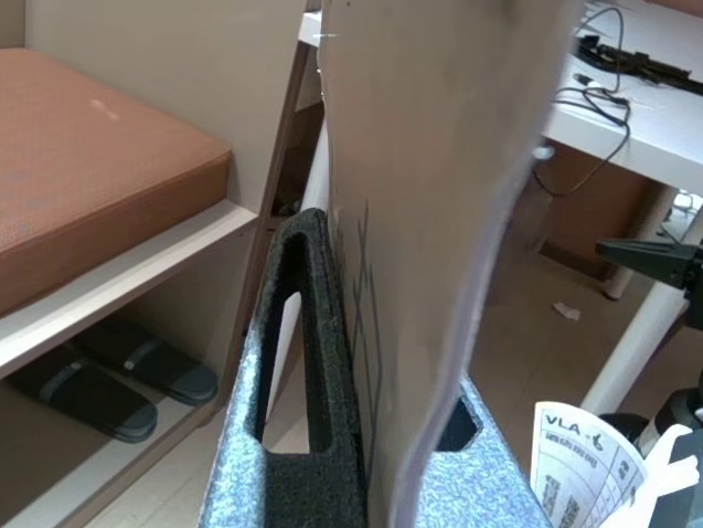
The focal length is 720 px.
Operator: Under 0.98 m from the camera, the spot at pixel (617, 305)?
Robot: no
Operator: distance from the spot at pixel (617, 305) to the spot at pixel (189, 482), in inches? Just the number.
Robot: 55.9
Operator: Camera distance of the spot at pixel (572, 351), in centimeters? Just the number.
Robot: 186.1
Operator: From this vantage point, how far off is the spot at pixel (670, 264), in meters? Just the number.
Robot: 0.606
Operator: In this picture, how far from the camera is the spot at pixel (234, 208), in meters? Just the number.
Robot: 1.038
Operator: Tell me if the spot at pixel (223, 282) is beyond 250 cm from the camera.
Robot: no
